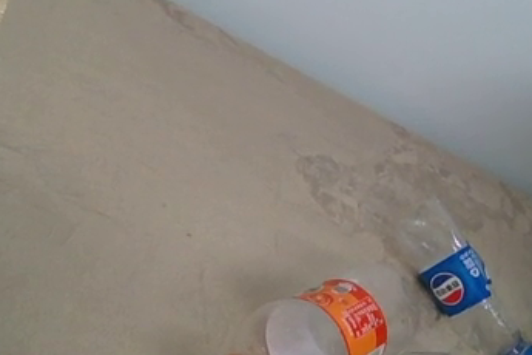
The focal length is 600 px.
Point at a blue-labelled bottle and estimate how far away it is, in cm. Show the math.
Location: (451, 269)
Endpoints: (443, 313), (491, 282)
Apparent size = sqrt((491 - 443)^2 + (313 - 282)^2) = 57 px
Real size ≈ 4.4 cm
Depth = focal length * real size / apparent size = 600 * 4.4 / 57 = 46.3 cm
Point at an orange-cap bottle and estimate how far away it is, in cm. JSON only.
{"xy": [316, 338], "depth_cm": 31.4}
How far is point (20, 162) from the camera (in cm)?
34.4
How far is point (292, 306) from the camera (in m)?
0.320
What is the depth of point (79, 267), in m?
0.324
